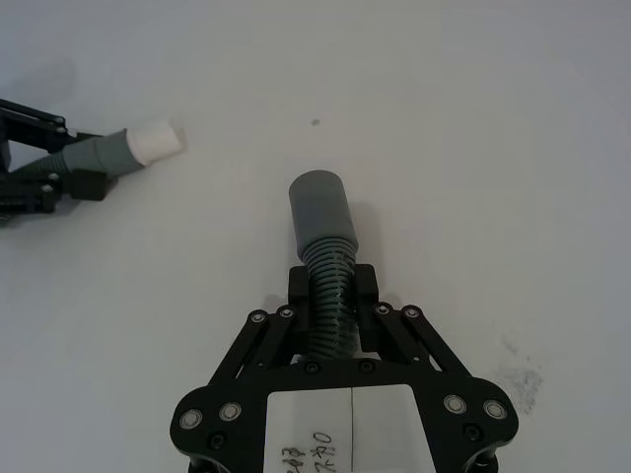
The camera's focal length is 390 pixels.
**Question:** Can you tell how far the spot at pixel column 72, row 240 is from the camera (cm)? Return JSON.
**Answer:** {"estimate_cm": 22.7}

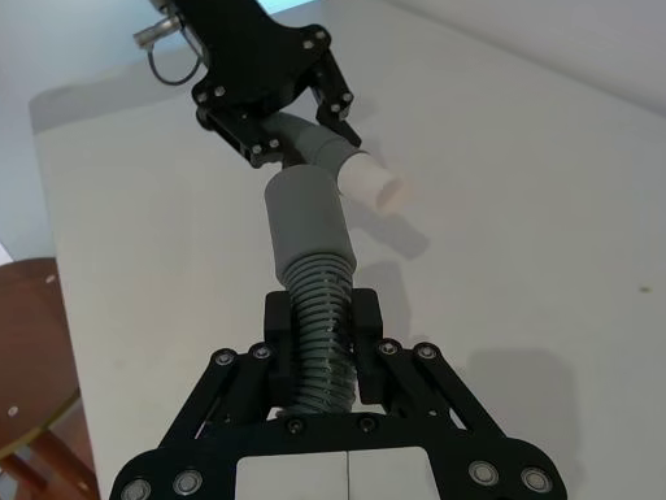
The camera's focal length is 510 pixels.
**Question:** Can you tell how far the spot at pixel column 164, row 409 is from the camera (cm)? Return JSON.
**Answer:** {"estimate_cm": 31.2}

